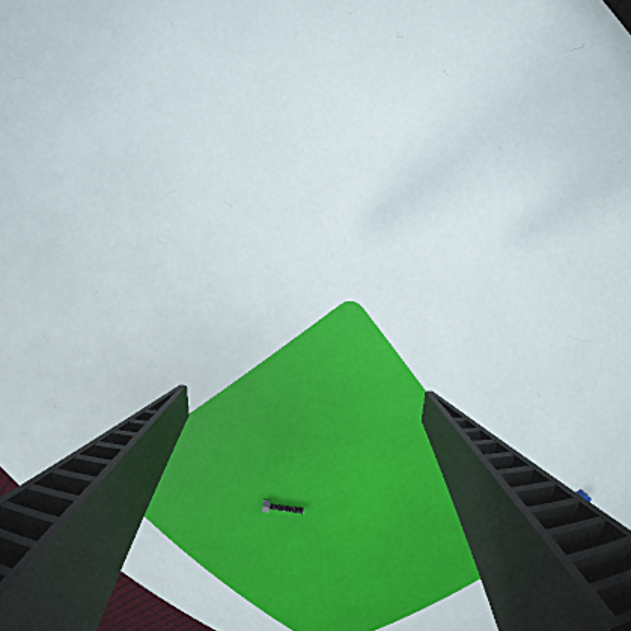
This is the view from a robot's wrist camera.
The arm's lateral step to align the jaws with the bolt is 0.020 m left.
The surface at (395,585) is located 0.282 m from the end effector's fingertips.
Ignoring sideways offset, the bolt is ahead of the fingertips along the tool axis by 0.108 m.
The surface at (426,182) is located 0.158 m from the end effector's fingertips.
